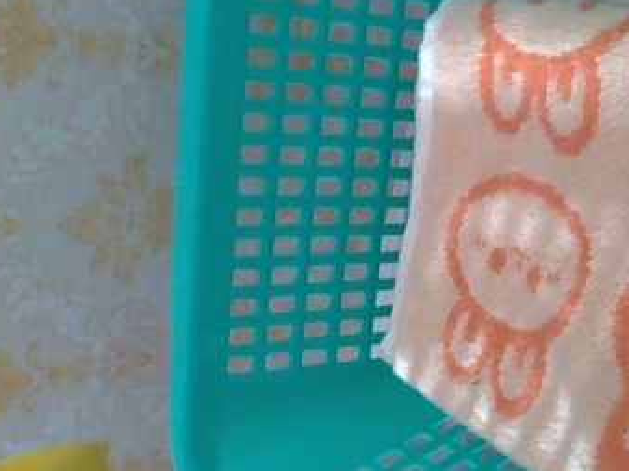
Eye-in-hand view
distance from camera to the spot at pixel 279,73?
roughly 0.238 m
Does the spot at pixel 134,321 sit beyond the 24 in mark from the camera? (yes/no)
no
